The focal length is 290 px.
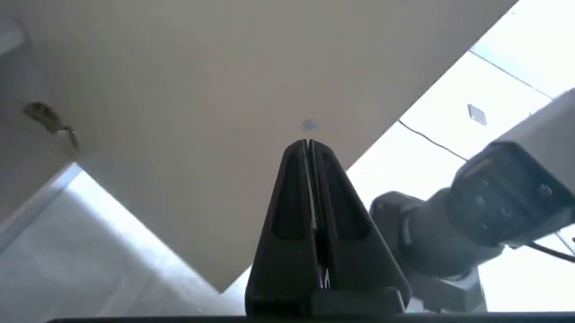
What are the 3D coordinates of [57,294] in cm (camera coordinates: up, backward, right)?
(-22.9, -51.0, -40.4)

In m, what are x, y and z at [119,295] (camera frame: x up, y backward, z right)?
(-0.247, -0.548, -0.318)

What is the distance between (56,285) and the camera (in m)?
0.516

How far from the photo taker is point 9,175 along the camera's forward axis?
1.539 ft

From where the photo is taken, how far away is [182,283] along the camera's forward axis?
1.992ft

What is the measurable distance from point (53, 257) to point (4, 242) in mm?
80

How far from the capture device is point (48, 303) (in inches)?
19.67

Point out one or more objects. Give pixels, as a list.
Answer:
- open cabinet door (180, 107)

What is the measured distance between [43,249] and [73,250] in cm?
4.6

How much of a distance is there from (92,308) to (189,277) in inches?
6.85

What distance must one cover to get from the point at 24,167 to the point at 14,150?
35 mm

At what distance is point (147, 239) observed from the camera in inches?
24.39

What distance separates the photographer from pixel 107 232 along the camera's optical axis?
1.941 ft

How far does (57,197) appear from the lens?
58.7 cm

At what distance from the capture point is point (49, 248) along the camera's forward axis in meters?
0.540
